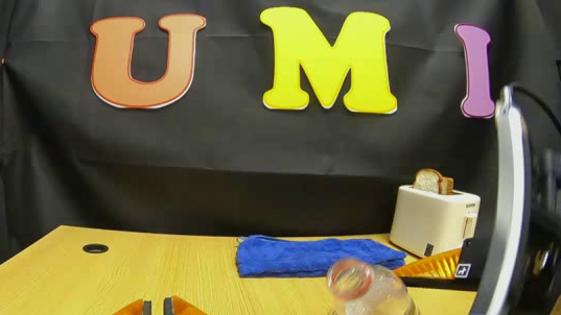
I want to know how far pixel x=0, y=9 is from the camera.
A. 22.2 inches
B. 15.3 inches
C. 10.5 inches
A

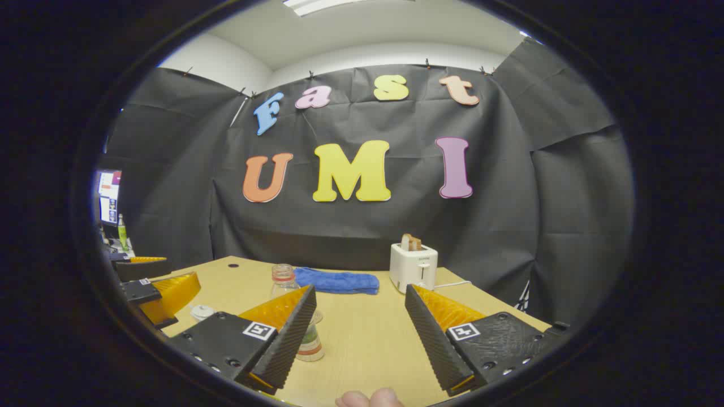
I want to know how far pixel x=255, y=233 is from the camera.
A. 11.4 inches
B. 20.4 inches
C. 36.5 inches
C

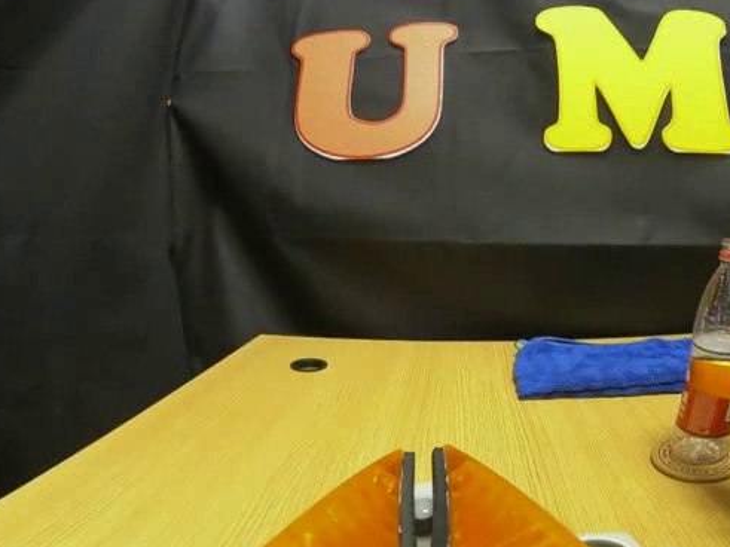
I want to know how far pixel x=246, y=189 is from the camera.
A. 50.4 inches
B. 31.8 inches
B

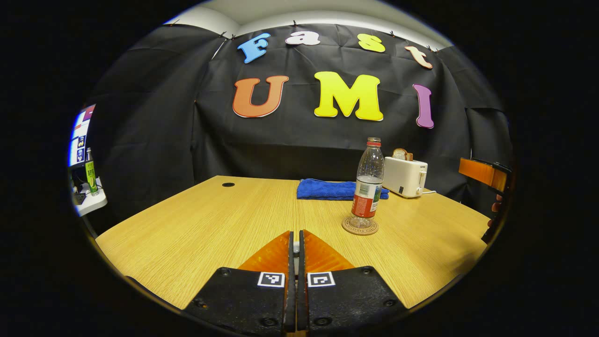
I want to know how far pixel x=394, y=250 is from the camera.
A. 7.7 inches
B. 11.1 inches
A

